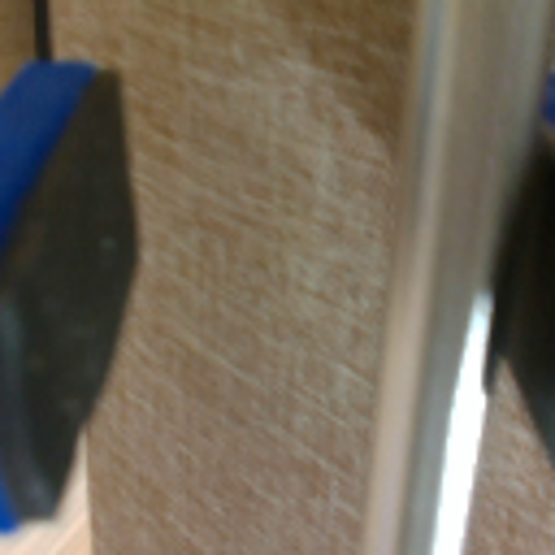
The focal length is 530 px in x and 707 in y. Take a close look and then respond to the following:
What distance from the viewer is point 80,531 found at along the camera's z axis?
499mm

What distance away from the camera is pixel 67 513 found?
48.2cm
